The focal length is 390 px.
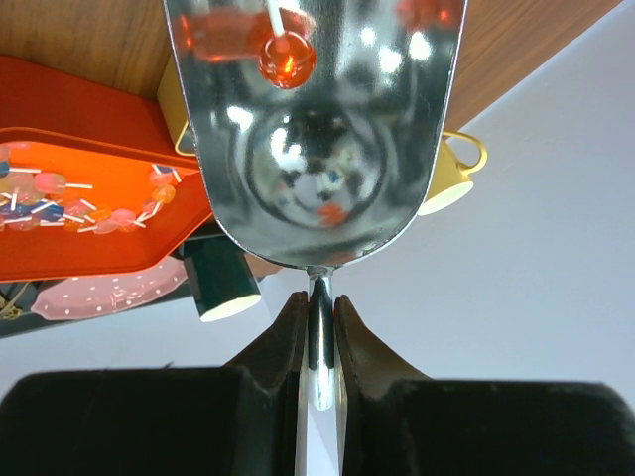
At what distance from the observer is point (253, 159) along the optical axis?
0.394ft

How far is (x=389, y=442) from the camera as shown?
3.4cm

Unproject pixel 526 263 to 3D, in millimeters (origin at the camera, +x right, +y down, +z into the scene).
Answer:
(287, 27, 554)

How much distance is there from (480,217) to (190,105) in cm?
55.1

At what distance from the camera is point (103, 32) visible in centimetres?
23.2

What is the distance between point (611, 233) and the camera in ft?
1.593

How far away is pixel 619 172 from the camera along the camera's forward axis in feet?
1.564

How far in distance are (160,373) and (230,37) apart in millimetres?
99

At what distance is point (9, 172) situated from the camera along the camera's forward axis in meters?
0.288

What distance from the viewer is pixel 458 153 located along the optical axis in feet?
1.973

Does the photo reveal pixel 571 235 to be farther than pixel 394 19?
Yes

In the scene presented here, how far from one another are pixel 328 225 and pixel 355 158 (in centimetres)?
2.3

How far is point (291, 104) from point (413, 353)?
0.635 m

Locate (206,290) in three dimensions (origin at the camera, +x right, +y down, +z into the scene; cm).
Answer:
(-14.9, 5.7, 49.0)

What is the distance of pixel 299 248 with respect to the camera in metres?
0.126

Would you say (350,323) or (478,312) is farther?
(478,312)

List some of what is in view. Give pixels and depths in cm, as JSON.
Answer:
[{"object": "scoop", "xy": [316, 149], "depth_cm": 12.0}]

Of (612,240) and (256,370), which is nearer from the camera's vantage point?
(256,370)
